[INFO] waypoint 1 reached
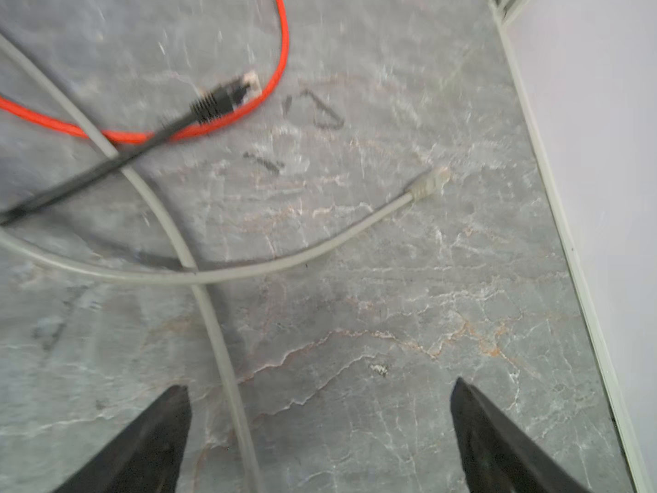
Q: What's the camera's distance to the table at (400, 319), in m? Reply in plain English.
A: Close to 0.204 meters.
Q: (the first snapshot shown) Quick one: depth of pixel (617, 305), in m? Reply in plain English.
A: It's about 0.311 meters away.
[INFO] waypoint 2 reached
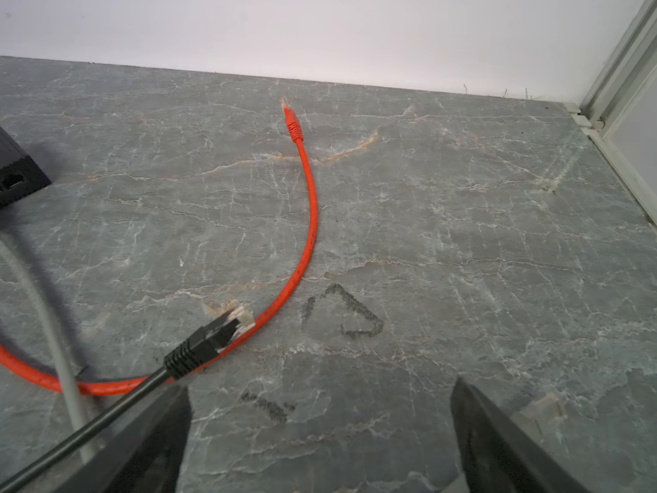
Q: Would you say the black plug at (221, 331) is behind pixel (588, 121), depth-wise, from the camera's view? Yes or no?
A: No
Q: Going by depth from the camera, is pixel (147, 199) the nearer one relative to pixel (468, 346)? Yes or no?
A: No
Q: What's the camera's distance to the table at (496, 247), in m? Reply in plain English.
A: Estimated at 0.229 meters.
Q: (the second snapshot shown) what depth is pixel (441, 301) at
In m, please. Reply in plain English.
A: Its depth is about 0.202 meters.
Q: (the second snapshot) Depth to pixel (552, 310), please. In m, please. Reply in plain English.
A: Its depth is about 0.201 meters.
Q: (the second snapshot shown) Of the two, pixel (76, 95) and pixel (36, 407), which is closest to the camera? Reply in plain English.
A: Pixel (36, 407), it seems.
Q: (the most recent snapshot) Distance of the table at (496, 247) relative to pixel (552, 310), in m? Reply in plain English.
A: Close to 0.050 meters.
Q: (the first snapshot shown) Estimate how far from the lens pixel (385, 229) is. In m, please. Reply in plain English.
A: About 0.223 meters from the camera.
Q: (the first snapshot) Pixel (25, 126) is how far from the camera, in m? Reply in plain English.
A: Looks like 0.163 meters.
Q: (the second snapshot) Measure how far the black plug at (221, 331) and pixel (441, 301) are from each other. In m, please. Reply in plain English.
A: My estimate is 0.134 meters.
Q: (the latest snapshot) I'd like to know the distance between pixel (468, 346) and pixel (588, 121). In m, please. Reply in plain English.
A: Approximately 0.348 meters.
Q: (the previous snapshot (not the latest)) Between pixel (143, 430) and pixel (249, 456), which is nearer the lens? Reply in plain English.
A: Pixel (143, 430) is the nearer one.
